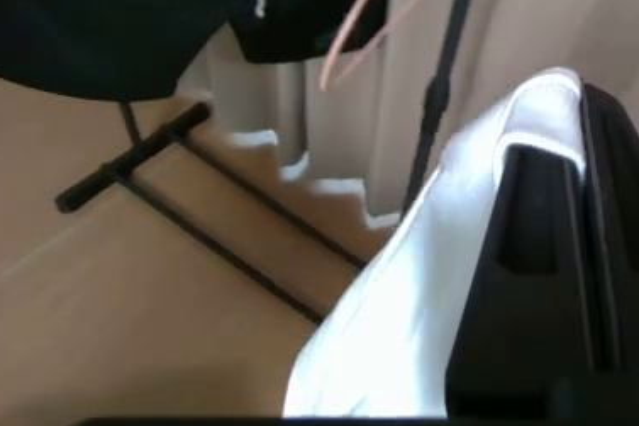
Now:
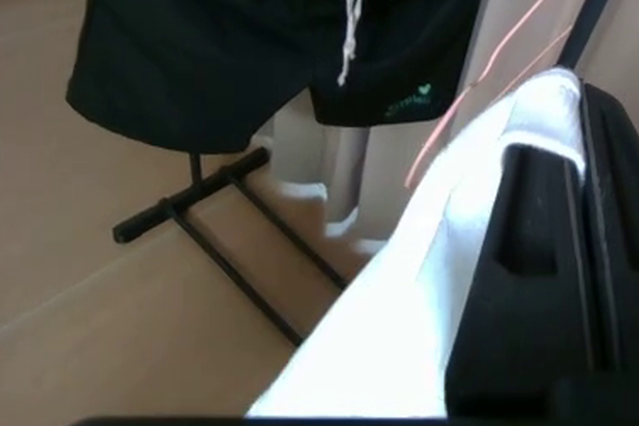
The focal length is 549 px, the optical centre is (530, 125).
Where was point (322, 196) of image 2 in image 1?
[273, 142]
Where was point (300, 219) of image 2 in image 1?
[253, 168]
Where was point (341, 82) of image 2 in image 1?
[260, 14]
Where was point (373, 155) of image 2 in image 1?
[313, 92]
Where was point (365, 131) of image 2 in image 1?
[300, 68]
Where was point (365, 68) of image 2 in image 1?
out of view
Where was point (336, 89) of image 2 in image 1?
[256, 22]
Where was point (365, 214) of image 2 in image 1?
[316, 154]
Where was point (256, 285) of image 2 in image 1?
[216, 237]
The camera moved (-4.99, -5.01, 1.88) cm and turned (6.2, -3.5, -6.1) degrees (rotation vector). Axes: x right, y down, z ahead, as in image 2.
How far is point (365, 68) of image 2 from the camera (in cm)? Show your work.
In image 1: out of view, so can't triangulate
Depth by eye: about 84.8 cm
